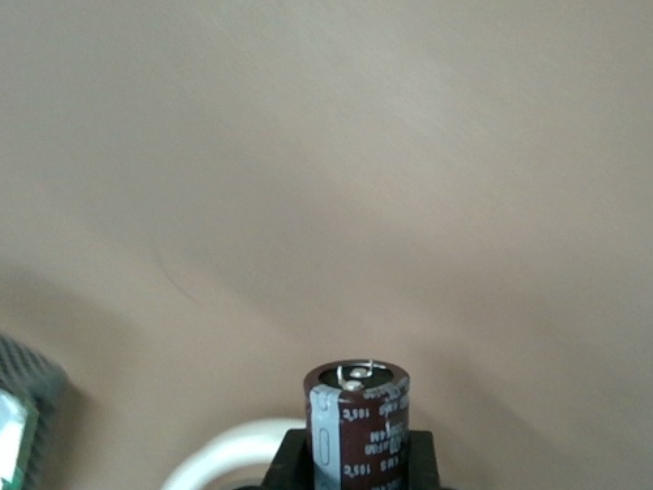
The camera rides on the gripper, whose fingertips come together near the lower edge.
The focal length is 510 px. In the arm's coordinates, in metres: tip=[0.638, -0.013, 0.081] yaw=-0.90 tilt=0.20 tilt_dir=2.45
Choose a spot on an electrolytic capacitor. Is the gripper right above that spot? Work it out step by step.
Electrolytic capacitor: pixel (357, 450)
Where the gripper would land: (357, 476)
Offset right in the picture: about 0.007 m
Offset up in the picture: about 0.022 m
Picture right, in the arm's axes = (cos(yaw), sin(yaw)) = (cos(-0.90), sin(-0.90)) = (0.622, -0.783)
Picture up, in the arm's axes = (-sin(yaw), cos(yaw)) = (0.783, 0.622)
Move = offset right * picture right + offset up * picture up = 0.007 * (0.622, -0.783) + 0.022 * (0.783, 0.622) = (0.022, 0.008) m
New position = tip + move = (0.638, -0.013) + (0.022, 0.008) = (0.660, -0.005) m
Length of the move = sqrt(0.022^2 + 0.008^2) = 0.023 m
Lined up (within 0.02 m)? 0.023 >= 0.02, so no
